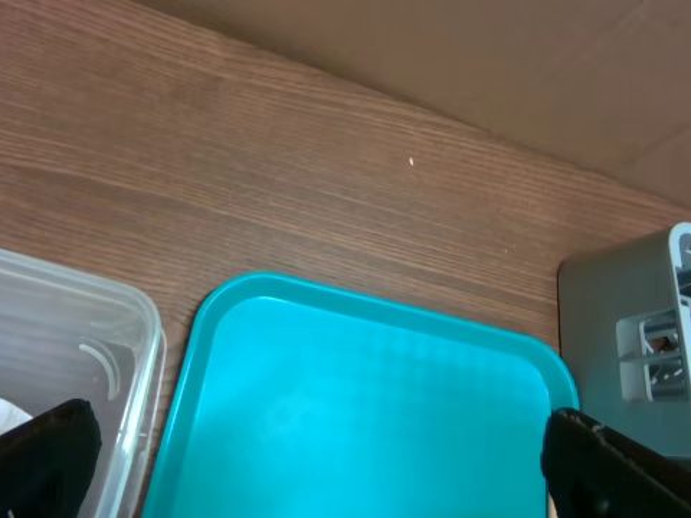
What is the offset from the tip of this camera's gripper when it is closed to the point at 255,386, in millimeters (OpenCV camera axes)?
(-55, 51, 216)

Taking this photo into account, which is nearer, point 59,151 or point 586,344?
point 59,151

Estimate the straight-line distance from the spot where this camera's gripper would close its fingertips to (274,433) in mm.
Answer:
229

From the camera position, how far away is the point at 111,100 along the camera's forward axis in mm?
344

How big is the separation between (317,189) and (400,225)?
7.7 centimetres

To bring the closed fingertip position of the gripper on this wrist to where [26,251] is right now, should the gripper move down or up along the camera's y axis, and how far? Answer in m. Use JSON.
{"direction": "up", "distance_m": 0.039}

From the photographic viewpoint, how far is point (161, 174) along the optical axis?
0.339m

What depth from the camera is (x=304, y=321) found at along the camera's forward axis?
337mm

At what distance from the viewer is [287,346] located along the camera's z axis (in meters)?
0.327

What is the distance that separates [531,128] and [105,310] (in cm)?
40.7

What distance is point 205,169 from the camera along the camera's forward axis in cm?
35.2

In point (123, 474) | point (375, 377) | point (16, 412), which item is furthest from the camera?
point (375, 377)

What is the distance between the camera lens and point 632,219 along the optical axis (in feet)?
1.647

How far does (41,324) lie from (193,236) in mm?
111

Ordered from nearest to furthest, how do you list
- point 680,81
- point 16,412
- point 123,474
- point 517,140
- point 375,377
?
point 123,474, point 16,412, point 375,377, point 680,81, point 517,140

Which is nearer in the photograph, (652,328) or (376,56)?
(652,328)

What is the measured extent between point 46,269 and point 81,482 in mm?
141

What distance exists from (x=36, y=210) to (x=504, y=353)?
0.362 metres

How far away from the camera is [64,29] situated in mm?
349

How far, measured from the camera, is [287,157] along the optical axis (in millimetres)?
380

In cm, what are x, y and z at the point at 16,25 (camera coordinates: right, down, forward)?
(-24.7, -17.6, 33.6)

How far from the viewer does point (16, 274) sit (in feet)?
0.645

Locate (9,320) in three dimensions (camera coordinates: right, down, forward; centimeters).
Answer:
(-20.3, 3.7, 27.1)

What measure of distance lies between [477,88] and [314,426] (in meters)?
0.316

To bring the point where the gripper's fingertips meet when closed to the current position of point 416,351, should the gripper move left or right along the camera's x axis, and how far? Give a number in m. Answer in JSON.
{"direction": "right", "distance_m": 0.060}

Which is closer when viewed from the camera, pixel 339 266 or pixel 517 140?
pixel 339 266

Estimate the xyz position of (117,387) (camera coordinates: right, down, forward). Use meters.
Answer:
(-0.140, 0.079, 0.278)
